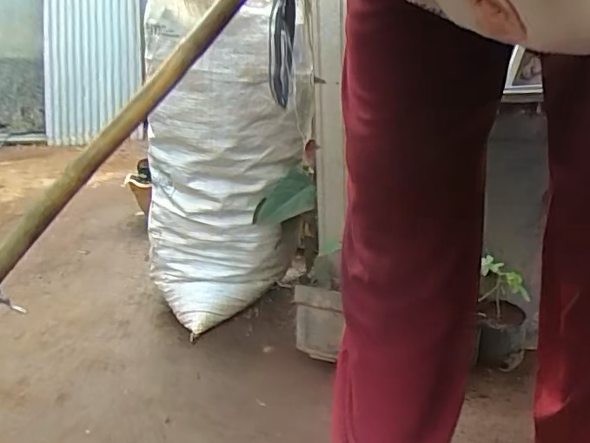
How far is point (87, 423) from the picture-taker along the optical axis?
0.854 metres

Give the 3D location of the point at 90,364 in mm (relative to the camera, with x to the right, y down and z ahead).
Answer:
(-400, 279, 1009)

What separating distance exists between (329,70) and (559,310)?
64.6 cm

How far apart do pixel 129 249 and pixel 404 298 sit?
4.277 feet

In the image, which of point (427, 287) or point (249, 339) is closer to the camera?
point (427, 287)

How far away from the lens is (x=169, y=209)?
112.3cm

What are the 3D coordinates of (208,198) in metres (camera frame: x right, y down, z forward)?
(-0.186, -0.051, 1.093)

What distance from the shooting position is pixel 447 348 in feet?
1.729

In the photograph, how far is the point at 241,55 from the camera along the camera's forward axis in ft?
3.025

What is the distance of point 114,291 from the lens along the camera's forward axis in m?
1.342

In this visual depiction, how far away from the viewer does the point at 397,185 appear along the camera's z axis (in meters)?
0.519

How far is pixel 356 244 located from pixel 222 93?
0.517 meters

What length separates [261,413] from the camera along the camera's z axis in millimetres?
887

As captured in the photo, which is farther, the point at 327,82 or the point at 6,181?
the point at 6,181

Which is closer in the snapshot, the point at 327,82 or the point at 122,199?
the point at 327,82

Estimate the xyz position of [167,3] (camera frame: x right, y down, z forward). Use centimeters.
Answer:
(-22.3, -38.2, 89.0)

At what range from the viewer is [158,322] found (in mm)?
1189

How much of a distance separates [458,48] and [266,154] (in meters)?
0.638

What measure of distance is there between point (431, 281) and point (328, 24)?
63.7 centimetres

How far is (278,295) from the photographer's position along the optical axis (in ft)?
3.950

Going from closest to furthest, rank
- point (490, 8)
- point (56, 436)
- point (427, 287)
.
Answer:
point (490, 8) → point (427, 287) → point (56, 436)

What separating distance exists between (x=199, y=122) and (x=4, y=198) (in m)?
1.811

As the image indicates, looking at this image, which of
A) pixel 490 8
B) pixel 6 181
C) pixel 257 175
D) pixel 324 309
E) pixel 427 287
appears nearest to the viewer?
pixel 490 8
